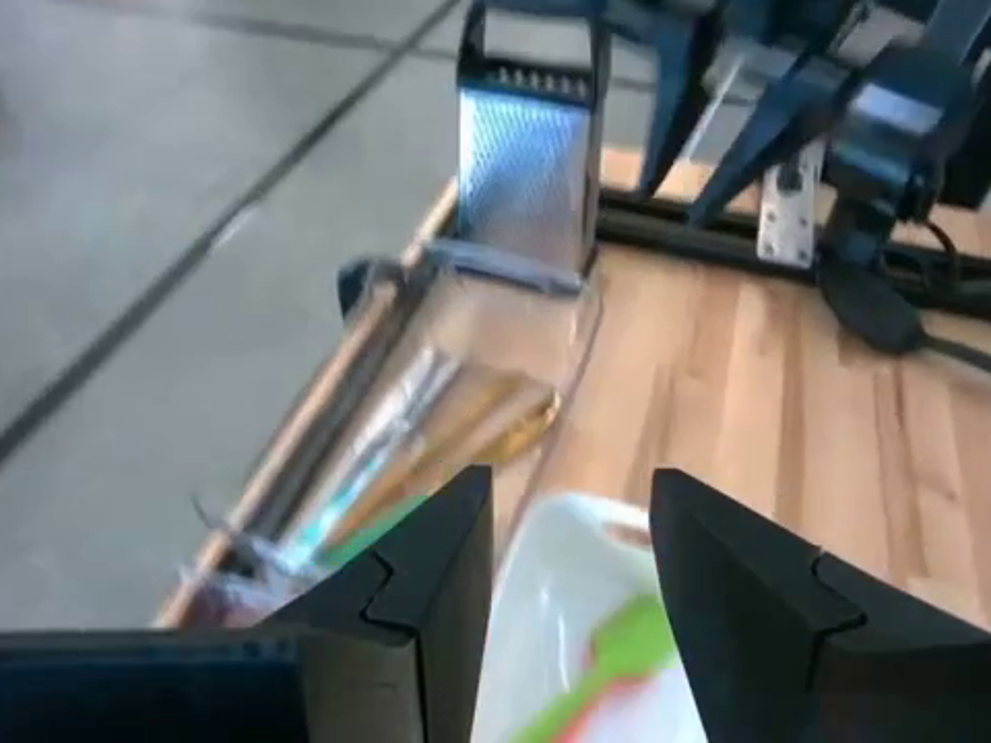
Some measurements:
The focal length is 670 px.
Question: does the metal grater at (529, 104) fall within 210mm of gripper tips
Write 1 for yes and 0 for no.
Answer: 0

